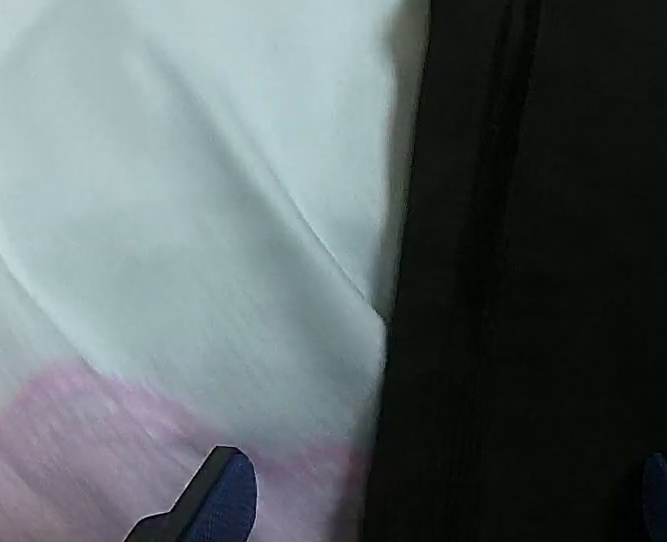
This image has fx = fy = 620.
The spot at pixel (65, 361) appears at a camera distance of 11 cm.
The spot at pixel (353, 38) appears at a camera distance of 14 cm.
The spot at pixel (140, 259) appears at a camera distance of 11 cm.
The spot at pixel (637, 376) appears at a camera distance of 11 cm.
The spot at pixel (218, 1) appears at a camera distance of 14 cm.
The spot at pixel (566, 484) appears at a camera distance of 10 cm.
